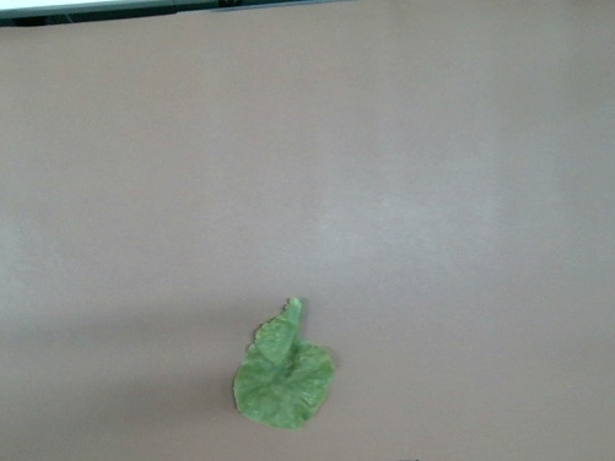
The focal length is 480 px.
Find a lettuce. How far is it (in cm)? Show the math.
Pixel: (286, 384)
Edges: (248, 346), (329, 384)
Apparent size = √((329 - 248)² + (384 - 346)²) = 89 px
True size ≈ 10.1 cm
Depth = focal length · true size / apparent size = 480 · 10.1 / 89 = 54.5 cm
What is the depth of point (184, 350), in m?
0.540
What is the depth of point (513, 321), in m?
0.531
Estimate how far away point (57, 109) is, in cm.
52.9
